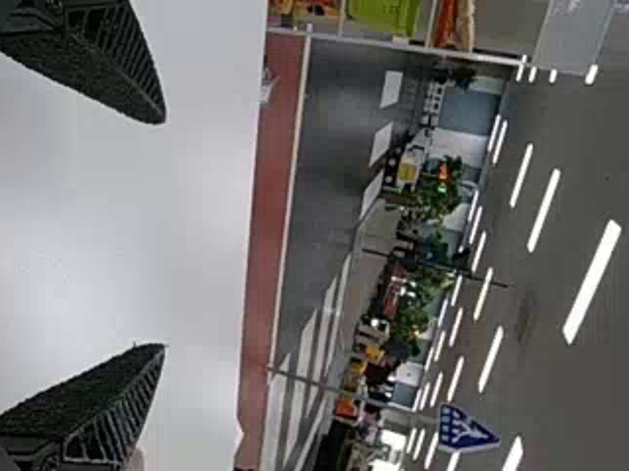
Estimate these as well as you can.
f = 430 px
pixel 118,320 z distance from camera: 368 mm
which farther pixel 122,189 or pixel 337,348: pixel 337,348
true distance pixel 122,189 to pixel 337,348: 7300 mm
